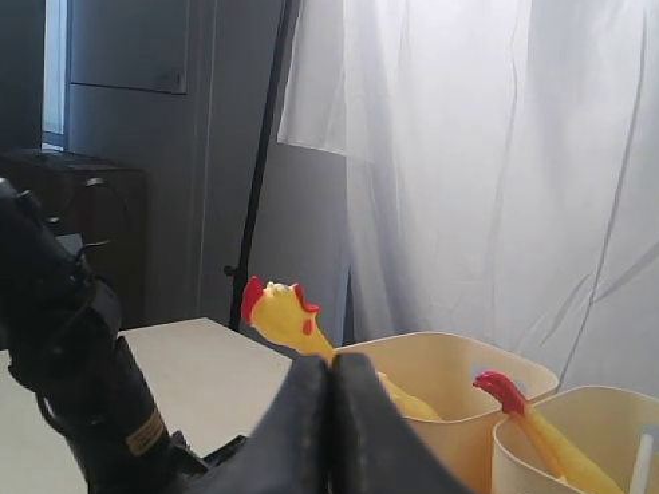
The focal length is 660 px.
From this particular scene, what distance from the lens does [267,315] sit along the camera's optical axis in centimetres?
61.5

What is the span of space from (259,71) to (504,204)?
0.870 m

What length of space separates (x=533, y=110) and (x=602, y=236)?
7.78 inches

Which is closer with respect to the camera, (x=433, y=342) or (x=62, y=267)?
(x=62, y=267)

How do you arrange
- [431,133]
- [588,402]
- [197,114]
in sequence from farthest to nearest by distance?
[197,114] > [431,133] > [588,402]

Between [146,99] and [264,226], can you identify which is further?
[146,99]

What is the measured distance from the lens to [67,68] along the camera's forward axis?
2411 millimetres

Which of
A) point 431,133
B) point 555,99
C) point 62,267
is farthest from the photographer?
point 431,133

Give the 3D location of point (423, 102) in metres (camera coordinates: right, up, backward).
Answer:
(0.154, 0.236, -1.068)

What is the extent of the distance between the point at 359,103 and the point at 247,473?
46.51 inches

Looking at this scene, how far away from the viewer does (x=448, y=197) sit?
103.8 cm

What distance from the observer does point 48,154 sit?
2.148 meters

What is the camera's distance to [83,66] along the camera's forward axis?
236.3cm

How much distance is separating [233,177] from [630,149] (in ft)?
3.656

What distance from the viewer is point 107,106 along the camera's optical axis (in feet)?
7.364

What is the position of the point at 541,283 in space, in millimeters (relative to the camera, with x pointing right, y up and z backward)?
(291, -49, -910)

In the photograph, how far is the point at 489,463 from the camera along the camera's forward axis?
1.898 ft

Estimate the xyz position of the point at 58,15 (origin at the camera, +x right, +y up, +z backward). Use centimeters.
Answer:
(-94.9, 81.2, -230.6)

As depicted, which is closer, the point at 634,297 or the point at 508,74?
the point at 634,297

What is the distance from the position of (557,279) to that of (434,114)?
0.332 m

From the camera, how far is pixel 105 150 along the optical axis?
7.483ft

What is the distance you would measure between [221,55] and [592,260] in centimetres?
120.0

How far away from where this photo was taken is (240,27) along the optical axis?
1658mm
